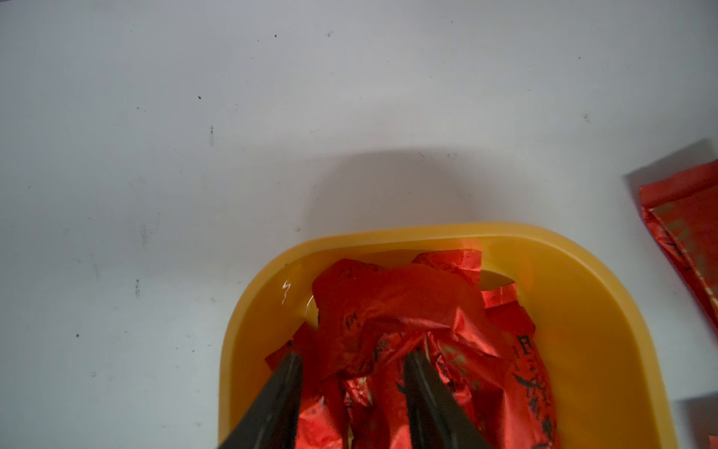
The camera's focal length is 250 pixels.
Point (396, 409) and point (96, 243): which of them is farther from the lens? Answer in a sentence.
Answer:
Point (96, 243) is the farther one.
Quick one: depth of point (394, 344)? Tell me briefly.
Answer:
About 0.107 meters.
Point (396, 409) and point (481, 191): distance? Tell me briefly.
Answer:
approx 0.128 meters
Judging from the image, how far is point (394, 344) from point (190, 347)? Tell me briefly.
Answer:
Close to 0.145 meters.
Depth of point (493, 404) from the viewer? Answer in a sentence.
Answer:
Point (493, 404) sits about 0.109 meters away.
